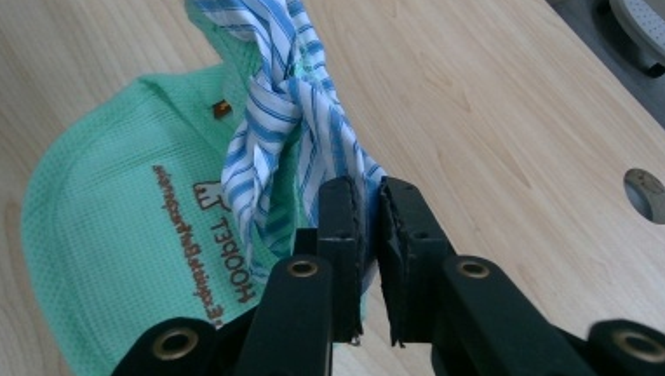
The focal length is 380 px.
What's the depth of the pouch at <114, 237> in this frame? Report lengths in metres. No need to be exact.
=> 0.18 m
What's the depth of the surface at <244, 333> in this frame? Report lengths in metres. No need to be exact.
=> 0.06 m
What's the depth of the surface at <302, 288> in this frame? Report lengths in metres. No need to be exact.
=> 0.06 m
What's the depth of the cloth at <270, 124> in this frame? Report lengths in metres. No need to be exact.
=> 0.10 m
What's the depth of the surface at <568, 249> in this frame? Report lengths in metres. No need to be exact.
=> 0.26 m
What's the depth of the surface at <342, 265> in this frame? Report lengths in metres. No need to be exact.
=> 0.07 m
